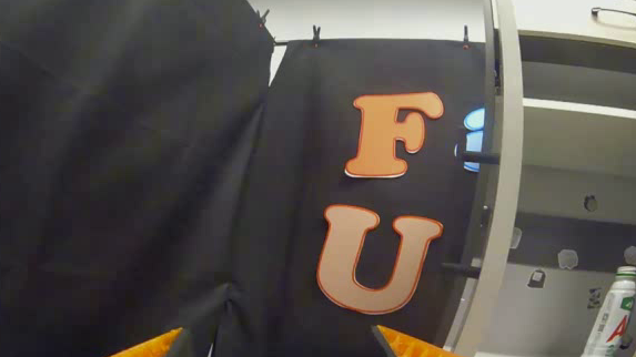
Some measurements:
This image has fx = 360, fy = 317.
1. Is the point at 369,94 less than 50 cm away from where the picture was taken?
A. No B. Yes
A
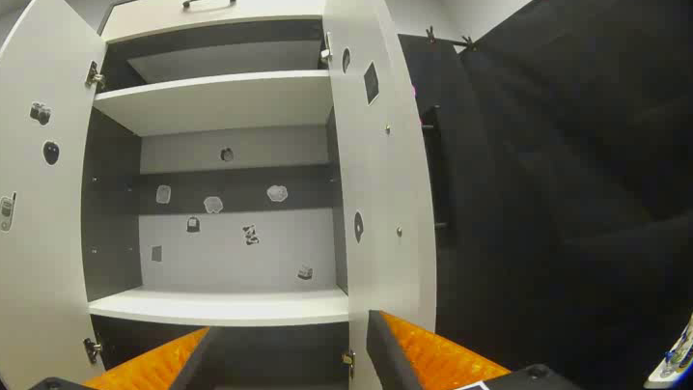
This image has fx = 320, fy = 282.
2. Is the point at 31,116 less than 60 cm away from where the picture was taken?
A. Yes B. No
A
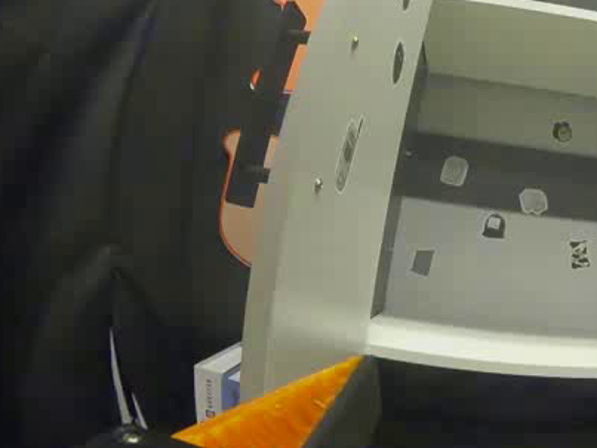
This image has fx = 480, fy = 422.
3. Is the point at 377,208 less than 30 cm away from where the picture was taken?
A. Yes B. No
B
